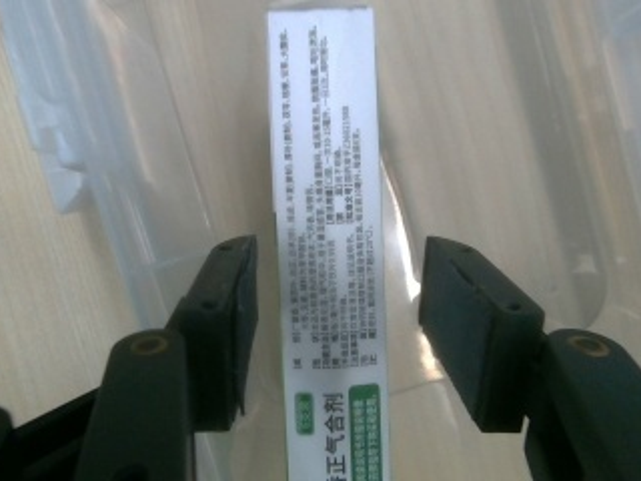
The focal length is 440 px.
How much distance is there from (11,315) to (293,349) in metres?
0.165

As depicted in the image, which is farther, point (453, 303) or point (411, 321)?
point (411, 321)

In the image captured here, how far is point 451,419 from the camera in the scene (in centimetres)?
22.3

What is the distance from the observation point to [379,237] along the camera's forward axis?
11.4 centimetres

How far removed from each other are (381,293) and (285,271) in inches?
1.01

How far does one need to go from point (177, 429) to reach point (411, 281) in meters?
0.176

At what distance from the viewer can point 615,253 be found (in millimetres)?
222

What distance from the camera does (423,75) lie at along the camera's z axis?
0.208m

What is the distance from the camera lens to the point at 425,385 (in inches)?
8.66

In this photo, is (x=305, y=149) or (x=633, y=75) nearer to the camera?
(x=305, y=149)

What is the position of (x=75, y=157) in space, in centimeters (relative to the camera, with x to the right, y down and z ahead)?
(-8.2, -2.8, 14.0)

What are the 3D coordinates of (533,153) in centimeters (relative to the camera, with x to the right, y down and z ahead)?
(10.3, -4.2, 21.5)

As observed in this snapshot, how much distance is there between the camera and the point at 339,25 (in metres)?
0.108

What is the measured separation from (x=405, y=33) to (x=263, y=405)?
0.192 meters

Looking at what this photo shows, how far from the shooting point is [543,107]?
0.213 meters

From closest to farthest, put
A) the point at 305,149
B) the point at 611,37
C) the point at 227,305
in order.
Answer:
the point at 227,305 < the point at 305,149 < the point at 611,37

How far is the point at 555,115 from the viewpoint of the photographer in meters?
0.214

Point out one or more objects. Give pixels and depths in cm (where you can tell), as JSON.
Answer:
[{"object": "box", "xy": [323, 151], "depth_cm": 11.1}, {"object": "bin", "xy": [105, 201]}]
